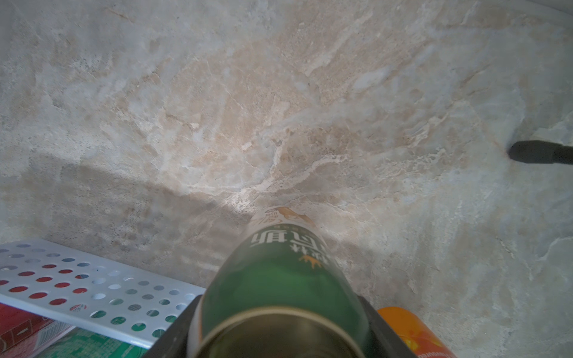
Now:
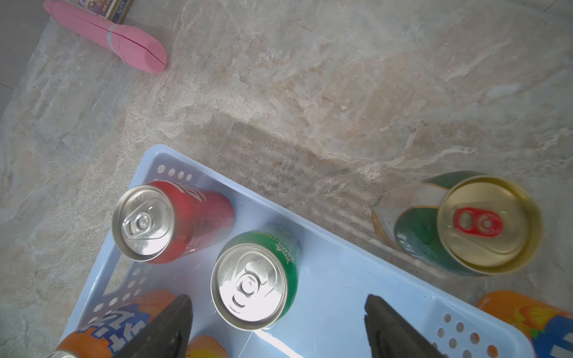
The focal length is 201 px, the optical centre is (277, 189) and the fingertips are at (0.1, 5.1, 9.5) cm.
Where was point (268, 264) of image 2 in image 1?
out of view
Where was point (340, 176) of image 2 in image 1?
[205, 213]
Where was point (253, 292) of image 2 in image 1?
out of view
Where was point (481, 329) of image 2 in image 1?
out of view
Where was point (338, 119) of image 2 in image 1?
[191, 141]
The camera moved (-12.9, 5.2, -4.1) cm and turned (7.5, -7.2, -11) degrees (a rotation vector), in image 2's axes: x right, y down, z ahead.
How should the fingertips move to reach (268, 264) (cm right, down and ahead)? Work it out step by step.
Match in image 1: out of view, so can't triangulate
Depth ~ 13.9 cm
Right of the camera ~ -0.6 cm
Down from the camera ~ 4.8 cm
Offset = (right, down, depth) - fingertips = (-0.6, 4.8, 13.9) - (0.1, 5.1, 9.5) = (-0.7, -0.3, 4.4) cm
Between the fingers? no
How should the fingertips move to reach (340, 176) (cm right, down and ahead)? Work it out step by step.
Match in image 1: (205, 213)
Lens distortion: small
Without the rotation = (205, 213) rotated by (-7.5, 7.2, 11) degrees = (226, 227)
Disparity in x = 226 - 340 = -114 px
Pixels from centre = 226 - 277 = -51 px
Depth = (focal length * move right - pixels from centre * move ahead) / disparity = (201 * (-12.9) - (-51) * (-4.1)) / (-114) = (-2592.9 - 209.1) / (-114) = -2802 / (-114) = 24.6 cm
Right of the camera = (x - centre x) * depth / focal length = (340 - 277) * 24.6 / 201 = 7.7 cm
Down from the camera = (y - centre y) * depth / focal length = (176 - 189) * 24.6 / 201 = -1.6 cm
Offset = (right, down, depth) - fingertips = (7.7, -1.6, 24.6) - (0.1, 5.1, 9.5) = (7.6, -6.7, 15.1) cm
Between the fingers? no
